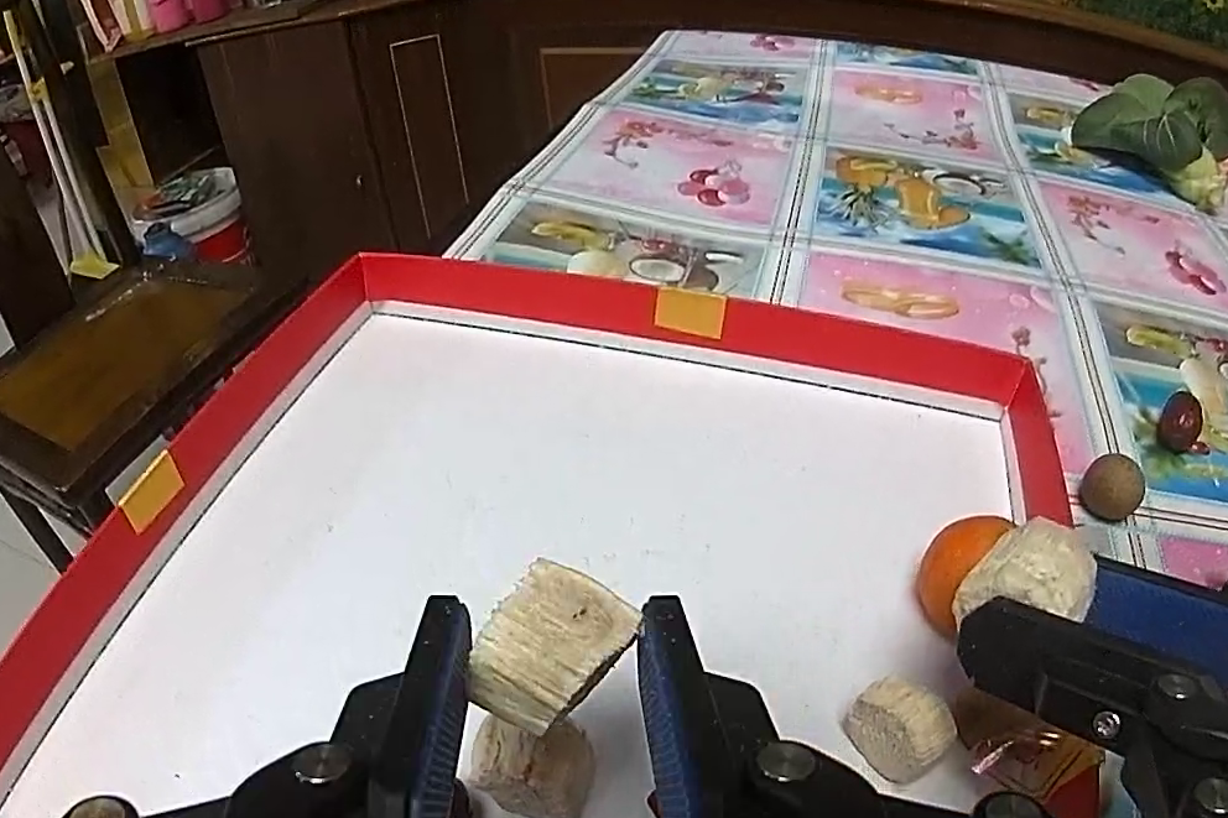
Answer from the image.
From the camera's viewpoint, on which side of the pale sugarcane chunk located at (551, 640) is the orange located at (957, 551) not located: left or right?

left

If someone wrongly assumed the pale sugarcane chunk and the orange located at (957, 551) were equally far from the camera, would they underestimate or overestimate how big the pale sugarcane chunk is compared with the orange located at (957, 551)?

overestimate

Looking from the camera, on which side of the pale sugarcane chunk would you find the orange located at (957, 551), right or left?

right

